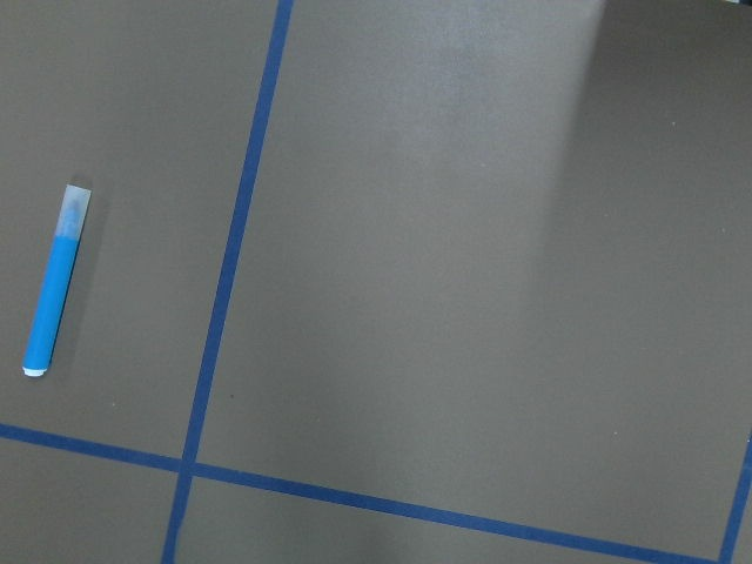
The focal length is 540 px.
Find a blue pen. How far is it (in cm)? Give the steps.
Pixel: (66, 240)
Endpoints: (33, 376), (79, 188)
Apparent span = sqrt((79 - 33)**2 + (376 - 188)**2) = 194 px
True span ~ 13.2 cm
Distance = focal length * true span / apparent span = 540 * 13.2 / 194 = 36.7 cm
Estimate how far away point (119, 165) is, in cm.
37.5
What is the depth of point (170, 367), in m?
0.382
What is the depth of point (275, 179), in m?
0.378
